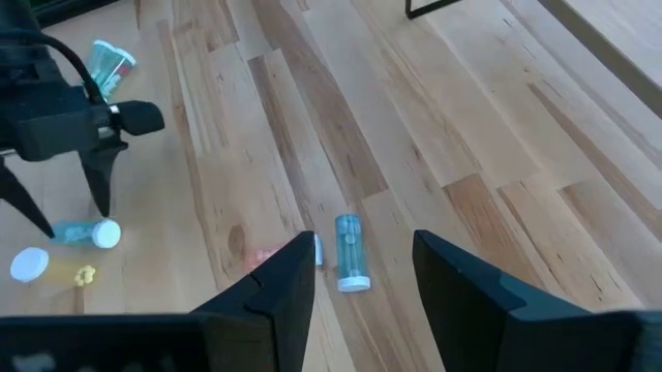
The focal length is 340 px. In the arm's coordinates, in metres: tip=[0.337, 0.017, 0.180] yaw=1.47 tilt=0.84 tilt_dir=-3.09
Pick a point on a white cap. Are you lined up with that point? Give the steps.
White cap: pixel (31, 259)
Going straight down, the gripper lands at: (388, 311)
Gap right in the image ~ -0.284 m
Gap up in the image ~ 0.036 m
Image right, in the arm's axes = (cos(yaw), sin(yaw)) = (cos(1.47), sin(1.47)) = (0.101, 0.995)
Image up, in the arm's axes = (-sin(yaw), cos(yaw)) = (-0.995, 0.101)
Move = gap right * image right + gap up * image up = -0.284 * (0.101, 0.995) + 0.036 * (-0.995, 0.101) = (-0.065, -0.279) m
Target = tip + move = (0.337, 0.017) + (-0.065, -0.279) = (0.272, -0.262) m
Distance to move = sqrt((-0.065)**2 + (-0.279)**2) = 0.286 m
Lined up (within 0.02 m)? 0.286 >= 0.02, so no
